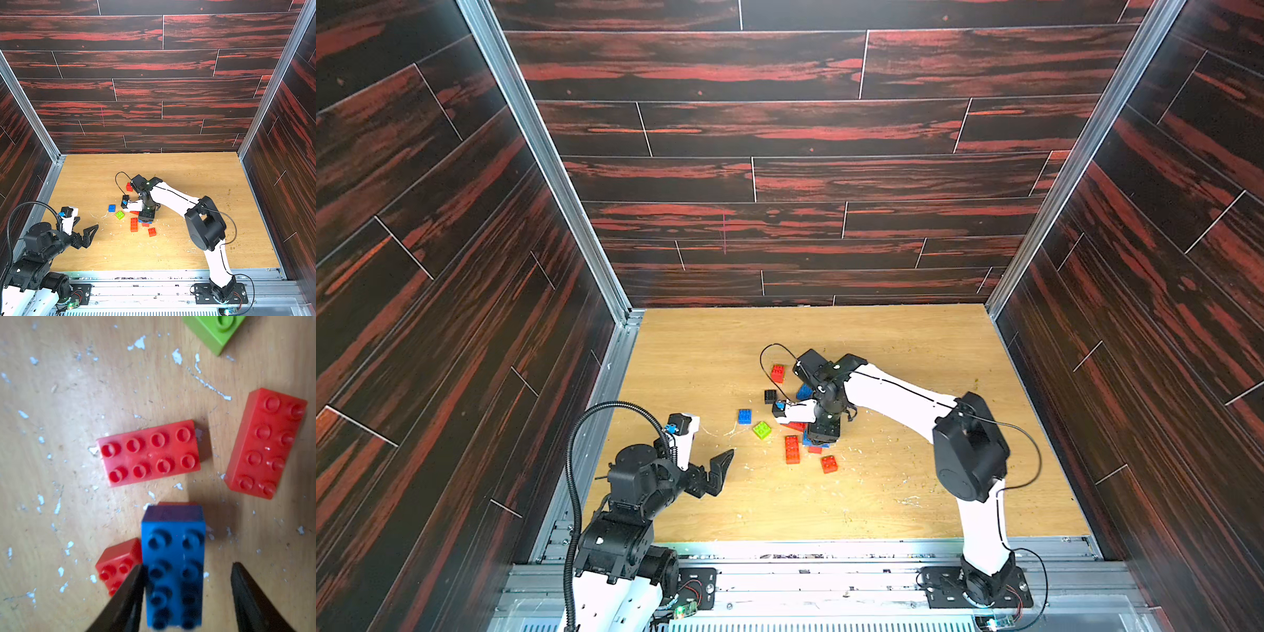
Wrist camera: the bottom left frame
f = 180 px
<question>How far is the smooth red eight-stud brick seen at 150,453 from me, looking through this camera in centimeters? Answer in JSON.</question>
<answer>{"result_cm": 11.4}</answer>
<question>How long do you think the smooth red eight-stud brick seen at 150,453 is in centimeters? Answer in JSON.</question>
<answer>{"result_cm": 6.2}</answer>
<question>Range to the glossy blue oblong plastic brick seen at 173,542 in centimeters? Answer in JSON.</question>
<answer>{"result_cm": 8.6}</answer>
